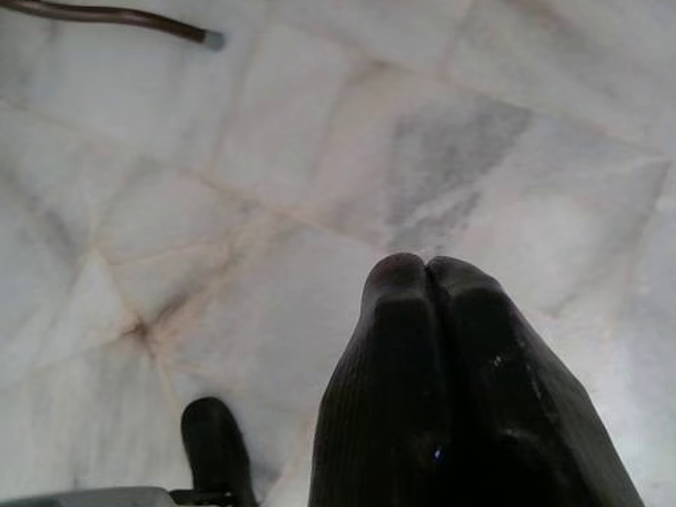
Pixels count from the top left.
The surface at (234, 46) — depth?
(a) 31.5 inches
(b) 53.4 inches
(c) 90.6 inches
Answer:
(a) 31.5 inches
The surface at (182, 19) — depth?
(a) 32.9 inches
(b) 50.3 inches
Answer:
(a) 32.9 inches
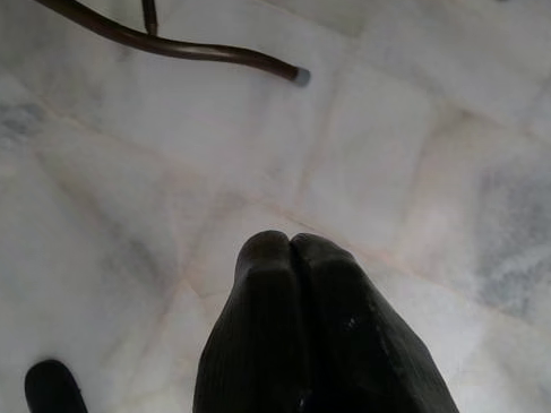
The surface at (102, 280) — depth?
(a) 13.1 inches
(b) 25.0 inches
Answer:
(b) 25.0 inches
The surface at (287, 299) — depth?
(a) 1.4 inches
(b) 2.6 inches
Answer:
(b) 2.6 inches
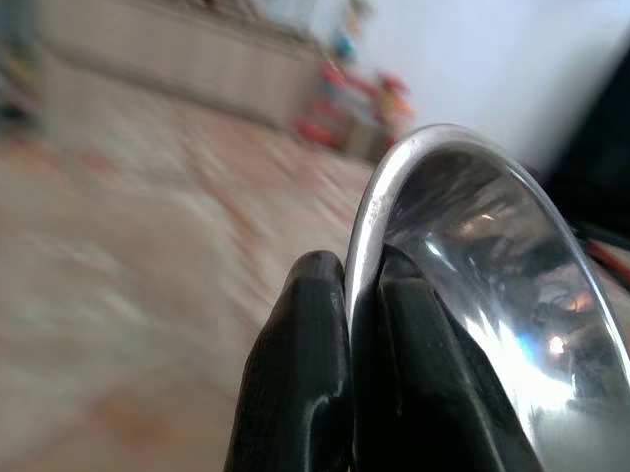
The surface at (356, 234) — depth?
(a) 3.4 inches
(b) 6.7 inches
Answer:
(a) 3.4 inches
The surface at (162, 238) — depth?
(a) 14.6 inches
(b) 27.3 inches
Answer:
(a) 14.6 inches
